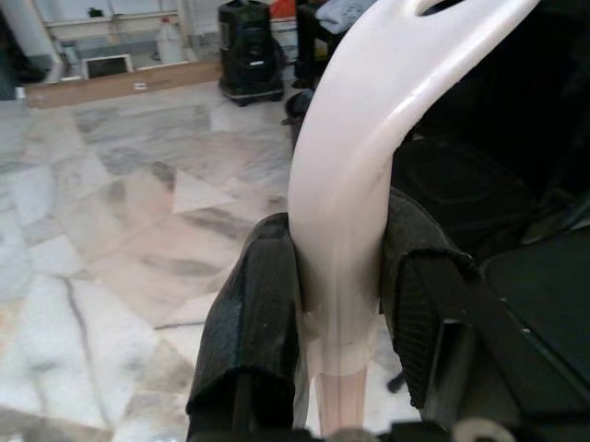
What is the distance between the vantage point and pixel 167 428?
71.5 cm

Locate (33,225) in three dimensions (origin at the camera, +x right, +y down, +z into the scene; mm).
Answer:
(-791, 25, 1122)

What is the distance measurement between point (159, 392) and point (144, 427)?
0.066 metres

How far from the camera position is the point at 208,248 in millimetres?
1037

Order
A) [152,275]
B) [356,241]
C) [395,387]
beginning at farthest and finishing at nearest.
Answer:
[152,275] > [395,387] > [356,241]

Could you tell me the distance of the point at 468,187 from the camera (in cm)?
85.9

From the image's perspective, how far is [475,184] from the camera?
34.05 inches

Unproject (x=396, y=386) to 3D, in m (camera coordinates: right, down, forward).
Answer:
(0.207, 0.343, 0.749)

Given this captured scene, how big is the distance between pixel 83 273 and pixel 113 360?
0.287 m

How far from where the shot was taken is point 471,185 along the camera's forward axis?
0.862 m

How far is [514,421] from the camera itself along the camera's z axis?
0.225ft

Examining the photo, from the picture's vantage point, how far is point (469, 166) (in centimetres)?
92.0

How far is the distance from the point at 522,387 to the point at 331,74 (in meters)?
0.069

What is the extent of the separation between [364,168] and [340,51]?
0.024 m

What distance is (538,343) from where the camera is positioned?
40.8 centimetres

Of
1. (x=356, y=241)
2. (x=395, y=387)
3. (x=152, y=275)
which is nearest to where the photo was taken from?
(x=356, y=241)

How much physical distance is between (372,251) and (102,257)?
1.095 m

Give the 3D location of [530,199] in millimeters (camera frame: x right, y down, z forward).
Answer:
(542, -40, 849)

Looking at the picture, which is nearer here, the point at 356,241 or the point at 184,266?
the point at 356,241

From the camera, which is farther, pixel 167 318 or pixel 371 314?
pixel 167 318

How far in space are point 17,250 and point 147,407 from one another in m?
0.643

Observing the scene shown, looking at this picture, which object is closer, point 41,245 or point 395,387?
point 395,387

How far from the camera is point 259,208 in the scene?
1.154m
